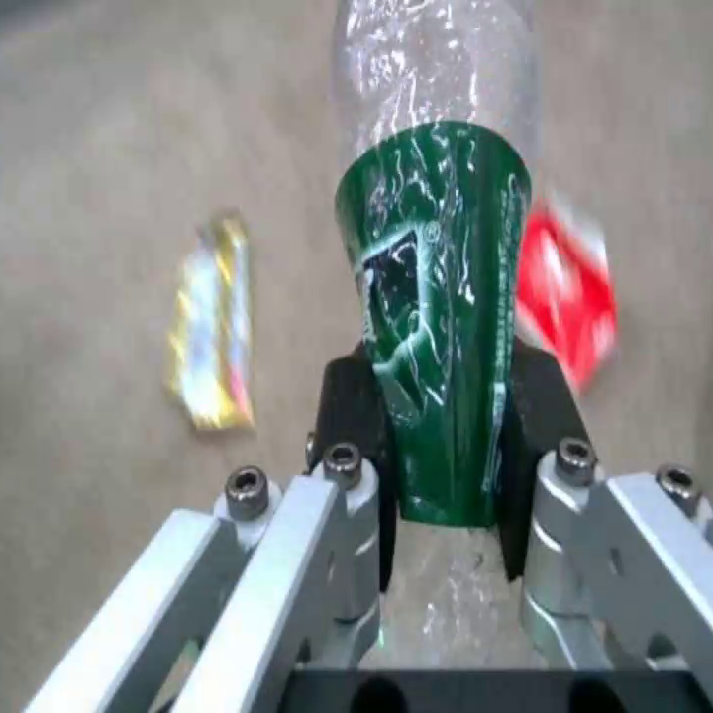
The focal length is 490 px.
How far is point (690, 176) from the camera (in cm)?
64.6
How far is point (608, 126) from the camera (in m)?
0.701
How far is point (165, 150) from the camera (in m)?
0.647
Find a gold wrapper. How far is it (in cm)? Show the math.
Location: (211, 338)
Opposite edges: (175, 322), (249, 320)
Span in the image = √((249 - 175)² + (322 - 320)²) = 74 px
Real span ≈ 7.2 cm
Depth = focal length · real span / span in the image = 490 · 7.2 / 74 = 47.7 cm
